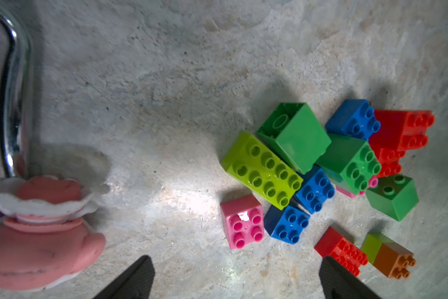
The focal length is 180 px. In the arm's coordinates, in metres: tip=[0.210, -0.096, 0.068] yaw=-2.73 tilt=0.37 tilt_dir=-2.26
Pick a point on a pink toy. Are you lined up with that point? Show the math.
Pink toy: pixel (242, 211)
Where the gripper would land: (213, 203)
Gap right in the picture ~ 0.019 m
Gap up in the picture ~ 0.001 m
Picture right, in the arm's axes = (cos(yaw), sin(yaw)) = (cos(-2.73), sin(-2.73)) = (-0.916, -0.400)
Picture up, in the arm's axes = (-sin(yaw), cos(yaw)) = (0.400, -0.916)
Move = gap right * picture right + gap up * picture up = 0.019 * (-0.916, -0.400) + 0.001 * (0.400, -0.916) = (-0.017, -0.009) m
Target = tip + move = (0.210, -0.096) + (-0.017, -0.009) = (0.193, -0.105) m
Distance to move = sqrt((-0.017)**2 + (-0.009)**2) = 0.019 m
Lined up (within 0.02 m)? 0.019 < 0.02, so yes
